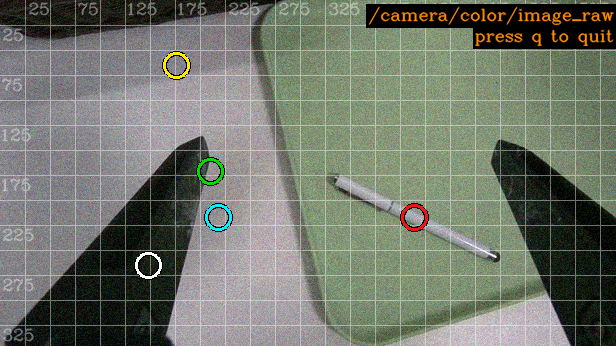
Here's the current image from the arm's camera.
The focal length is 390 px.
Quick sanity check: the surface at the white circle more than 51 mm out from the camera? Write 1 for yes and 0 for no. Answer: 1
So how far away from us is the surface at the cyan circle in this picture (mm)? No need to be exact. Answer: 280
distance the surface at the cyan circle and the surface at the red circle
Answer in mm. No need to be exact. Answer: 143
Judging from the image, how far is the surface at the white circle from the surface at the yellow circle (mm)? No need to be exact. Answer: 249
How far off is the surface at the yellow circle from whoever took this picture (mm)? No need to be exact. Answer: 297
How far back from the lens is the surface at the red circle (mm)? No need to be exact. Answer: 281
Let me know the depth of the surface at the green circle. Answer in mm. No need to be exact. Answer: 285
